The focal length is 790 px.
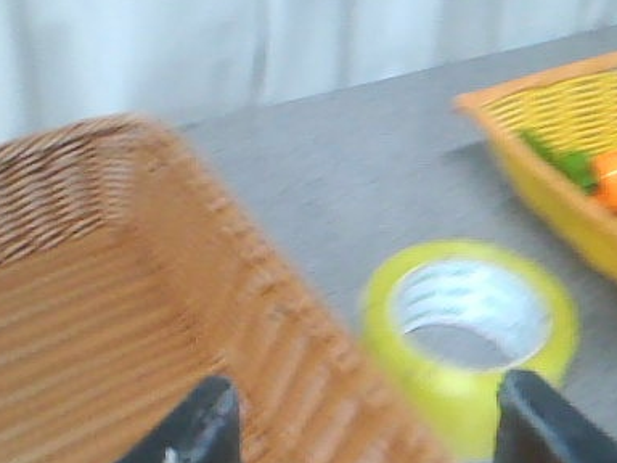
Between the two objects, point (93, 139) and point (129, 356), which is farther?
point (93, 139)

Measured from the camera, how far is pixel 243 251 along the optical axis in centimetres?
40.3

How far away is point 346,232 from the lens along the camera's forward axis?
1.703ft

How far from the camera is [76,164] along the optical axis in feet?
1.56

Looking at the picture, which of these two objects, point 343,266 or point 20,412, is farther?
point 343,266

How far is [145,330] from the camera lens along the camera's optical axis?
0.43 meters

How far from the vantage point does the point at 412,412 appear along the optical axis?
1.070 feet

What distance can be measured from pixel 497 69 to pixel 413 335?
33.9cm

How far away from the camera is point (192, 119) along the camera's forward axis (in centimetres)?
60.8

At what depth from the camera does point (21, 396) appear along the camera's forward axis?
1.298 feet

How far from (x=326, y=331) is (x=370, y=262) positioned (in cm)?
14.4

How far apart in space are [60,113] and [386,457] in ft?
1.23

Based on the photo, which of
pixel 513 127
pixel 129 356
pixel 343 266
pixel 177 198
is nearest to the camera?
pixel 129 356

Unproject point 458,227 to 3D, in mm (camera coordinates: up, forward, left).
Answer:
(3, 526, -101)

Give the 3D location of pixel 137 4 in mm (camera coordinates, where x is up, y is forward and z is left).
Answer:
(145, 521, 109)

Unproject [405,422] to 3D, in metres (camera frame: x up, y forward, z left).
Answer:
(-0.078, 0.322, -0.040)

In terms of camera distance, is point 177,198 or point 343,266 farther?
point 343,266

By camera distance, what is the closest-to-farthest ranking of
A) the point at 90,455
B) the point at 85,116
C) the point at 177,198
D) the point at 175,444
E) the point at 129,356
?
the point at 175,444 → the point at 90,455 → the point at 129,356 → the point at 177,198 → the point at 85,116

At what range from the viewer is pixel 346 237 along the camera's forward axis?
516 millimetres

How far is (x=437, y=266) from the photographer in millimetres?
436

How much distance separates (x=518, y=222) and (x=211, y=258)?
8.74 inches

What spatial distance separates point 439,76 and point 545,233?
21.8 centimetres

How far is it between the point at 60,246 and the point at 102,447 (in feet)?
0.48
